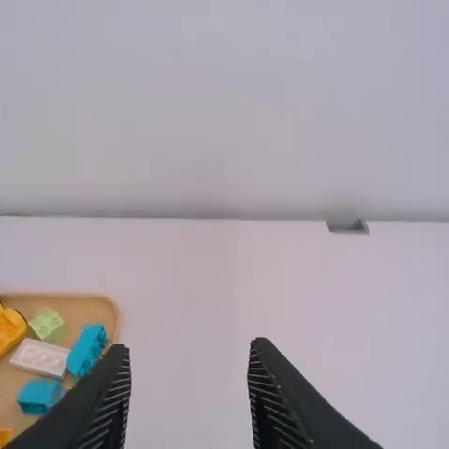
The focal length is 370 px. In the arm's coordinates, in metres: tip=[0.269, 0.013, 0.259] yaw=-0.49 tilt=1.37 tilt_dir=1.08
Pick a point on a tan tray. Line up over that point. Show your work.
Tan tray: pixel (73, 305)
Spot straight below the gripper: below the picture
Error right in the picture ~ -0.150 m
Error up in the picture ~ 0.259 m
Picture right, in the arm's axes = (cos(yaw), sin(yaw)) = (cos(-0.49), sin(-0.49)) = (0.882, -0.471)
Picture up, in the arm's axes = (-sin(yaw), cos(yaw)) = (0.471, 0.882)
Move = error right * picture right + error up * picture up = -0.150 * (0.882, -0.471) + 0.259 * (0.471, 0.882) = (-0.010, 0.299) m
New position = tip + move = (0.269, 0.013) + (-0.010, 0.299) = (0.259, 0.312) m
Length of the move = sqrt((-0.010)**2 + 0.299**2) = 0.299 m
Already lined up (within 0.02 m)? 0.299 >= 0.02, so no
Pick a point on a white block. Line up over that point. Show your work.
White block: pixel (41, 357)
Spot straight below the gripper: below the picture
Error right in the picture ~ -0.166 m
Error up in the picture ~ 0.179 m
Picture right, in the arm's axes = (cos(yaw), sin(yaw)) = (cos(-0.49), sin(-0.49)) = (0.882, -0.471)
Picture up, in the arm's axes = (-sin(yaw), cos(yaw)) = (0.471, 0.882)
Move = error right * picture right + error up * picture up = -0.166 * (0.882, -0.471) + 0.179 * (0.471, 0.882) = (-0.062, 0.236) m
New position = tip + move = (0.269, 0.013) + (-0.062, 0.236) = (0.207, 0.249) m
Length of the move = sqrt((-0.062)**2 + 0.236**2) = 0.244 m
Already lined up (within 0.02 m)? 0.244 >= 0.02, so no
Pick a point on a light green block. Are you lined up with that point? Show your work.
Light green block: pixel (47, 324)
Spot straight below the gripper: below the picture
Error right in the picture ~ -0.169 m
Error up in the picture ~ 0.218 m
Picture right, in the arm's axes = (cos(yaw), sin(yaw)) = (cos(-0.49), sin(-0.49)) = (0.882, -0.471)
Picture up, in the arm's axes = (-sin(yaw), cos(yaw)) = (0.471, 0.882)
Move = error right * picture right + error up * picture up = -0.169 * (0.882, -0.471) + 0.218 * (0.471, 0.882) = (-0.046, 0.272) m
New position = tip + move = (0.269, 0.013) + (-0.046, 0.272) = (0.223, 0.285) m
Length of the move = sqrt((-0.046)**2 + 0.272**2) = 0.276 m
Lined up (within 0.02 m)? 0.276 >= 0.02, so no
